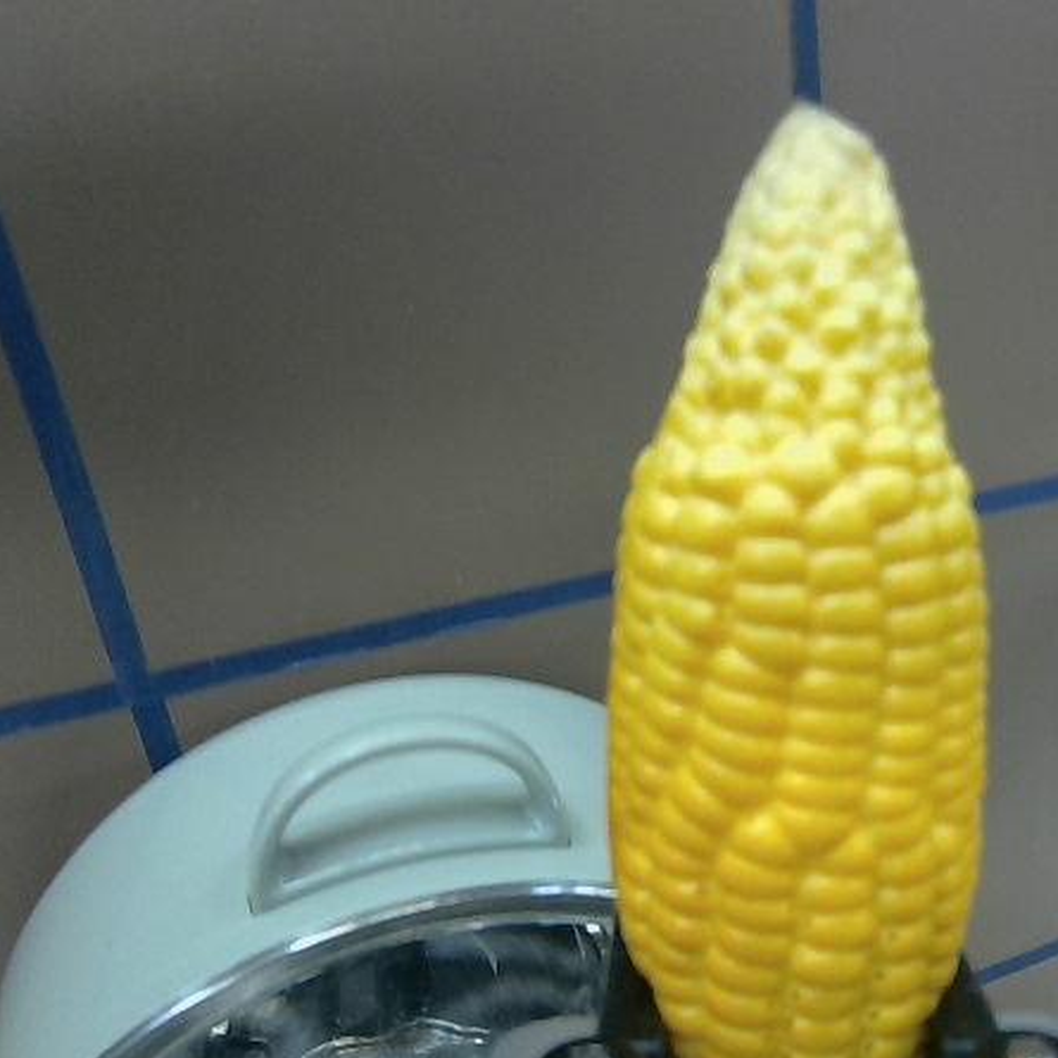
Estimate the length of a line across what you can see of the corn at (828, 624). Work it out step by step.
Actual size ≈ 3.7 cm
Edges: (614, 624), (985, 624)
Apparent size = 985 - 614 = 371 px
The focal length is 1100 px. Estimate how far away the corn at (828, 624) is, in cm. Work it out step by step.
Distance from the camera = focal length × actual size / apparent size = 1100 × 3.7 / 371 = 11.0 cm
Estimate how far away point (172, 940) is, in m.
0.243
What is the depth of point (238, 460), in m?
0.327
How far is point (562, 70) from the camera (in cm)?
32.2
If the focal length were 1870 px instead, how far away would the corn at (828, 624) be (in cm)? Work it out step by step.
Distance from the camera = focal length × actual size / apparent size = 1870 × 3.7 / 371 = 18.6 cm
